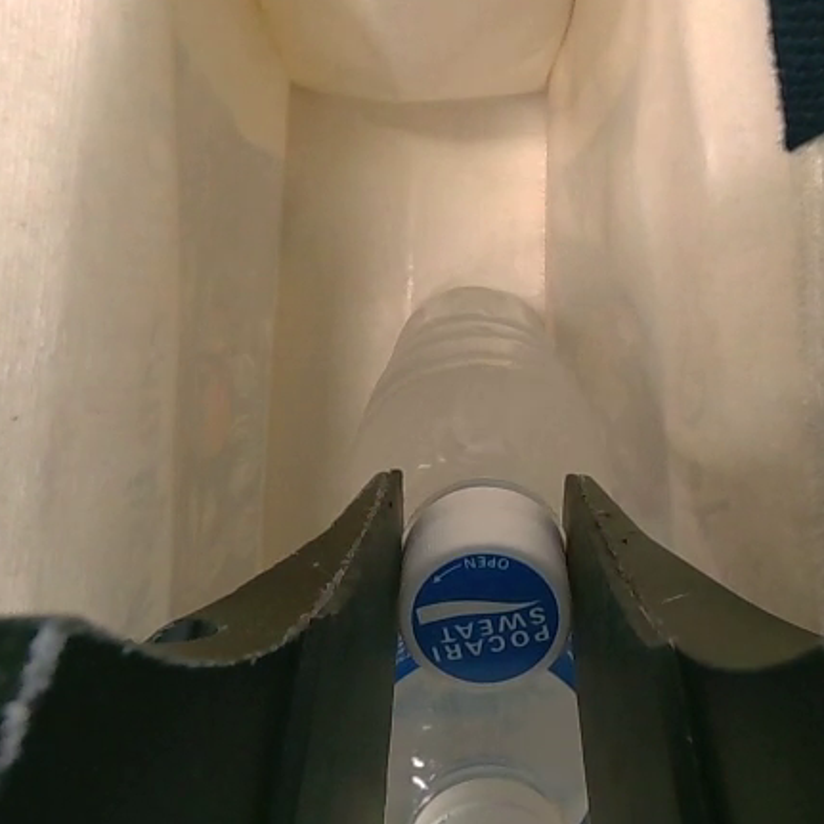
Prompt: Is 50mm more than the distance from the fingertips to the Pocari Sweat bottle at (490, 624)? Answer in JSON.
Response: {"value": true}

